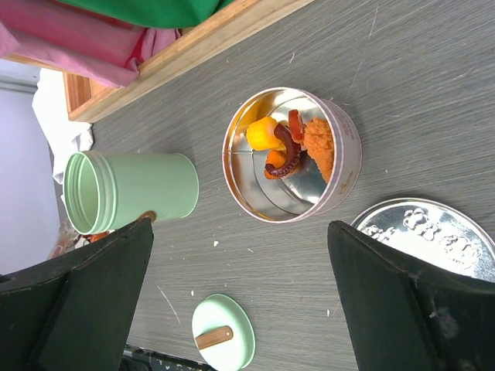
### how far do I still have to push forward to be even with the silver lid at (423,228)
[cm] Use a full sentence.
Ignoring sideways offset, the silver lid at (423,228) is ahead of the fingertips along the tool axis by 6.9 cm.

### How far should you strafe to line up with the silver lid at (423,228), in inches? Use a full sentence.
Relative to the jaws, the side-to-side position of the silver lid at (423,228) is 6.6 in right.

